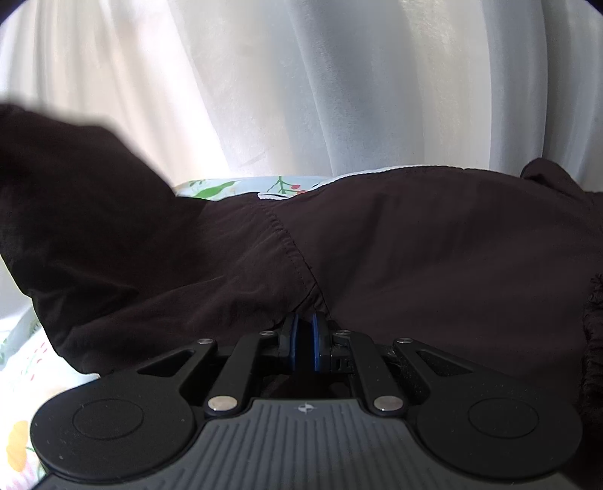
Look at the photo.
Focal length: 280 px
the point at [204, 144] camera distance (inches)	18.4
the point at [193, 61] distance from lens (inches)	13.6
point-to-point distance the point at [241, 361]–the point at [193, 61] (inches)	19.0
